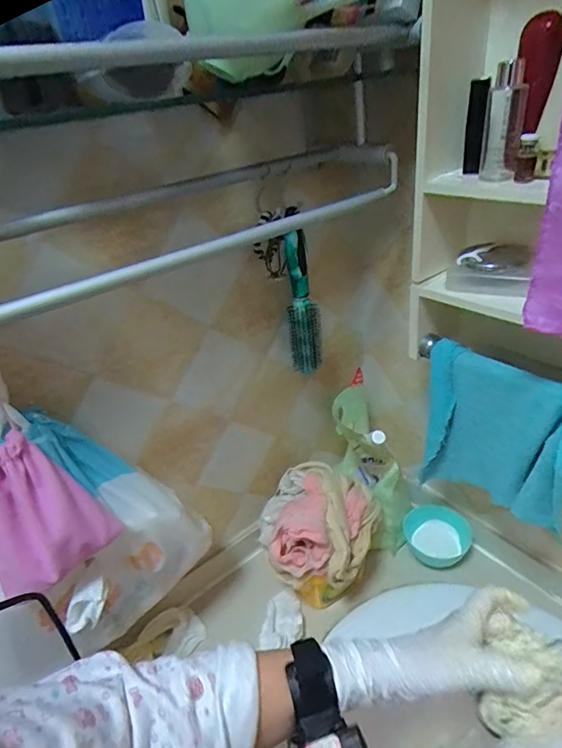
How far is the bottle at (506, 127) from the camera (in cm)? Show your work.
Endpoints: (514, 58), (495, 181)
True span ~ 11.3 cm
Span in the image = sqrt((514 - 495)**2 + (181 - 58)**2) = 124 px
Focal length ~ 460 px
Distance = focal length * true span / span in the image = 460 * 11.3 / 124 = 41.9 cm
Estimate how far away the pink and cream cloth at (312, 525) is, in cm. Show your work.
Endpoints: (300, 464), (300, 589)
True span ~ 17.4 cm
Span in the image = 589 - 464 = 125 px
Distance = focal length * true span / span in the image = 460 * 17.4 / 125 = 64.0 cm
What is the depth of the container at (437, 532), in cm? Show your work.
Endpoints: (403, 535), (473, 535)
True span ~ 11.3 cm
Span in the image = 473 - 403 = 70 px
Distance = focal length * true span / span in the image = 460 * 11.3 / 70 = 74.3 cm
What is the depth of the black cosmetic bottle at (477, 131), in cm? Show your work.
Endpoints: (481, 78), (469, 174)
True span ~ 9.3 cm
Span in the image = sqrt((481 - 469)**2 + (174 - 78)**2) = 97 px
Distance = focal length * true span / span in the image = 460 * 9.3 / 97 = 44.1 cm
